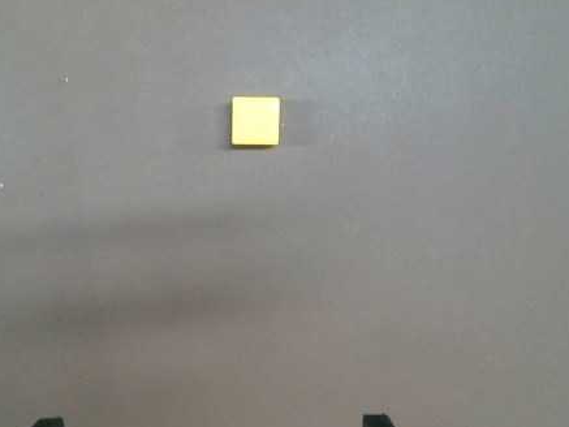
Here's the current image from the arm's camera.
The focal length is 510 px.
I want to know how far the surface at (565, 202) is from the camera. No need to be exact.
0.61 meters
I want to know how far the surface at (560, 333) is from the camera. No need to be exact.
0.64 meters
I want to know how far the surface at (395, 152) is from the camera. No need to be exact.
0.60 meters
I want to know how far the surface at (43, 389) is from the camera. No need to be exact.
0.63 meters
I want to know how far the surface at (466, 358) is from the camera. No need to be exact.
0.64 meters
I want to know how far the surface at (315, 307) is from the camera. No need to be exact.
0.62 meters
